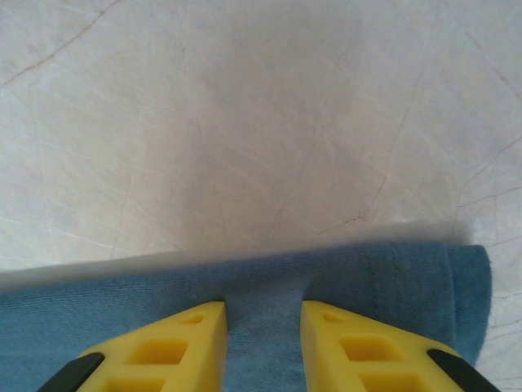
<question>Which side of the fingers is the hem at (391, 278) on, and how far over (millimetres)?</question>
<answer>right: 32 millimeters</answer>
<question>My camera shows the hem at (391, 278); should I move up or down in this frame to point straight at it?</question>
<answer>up</answer>
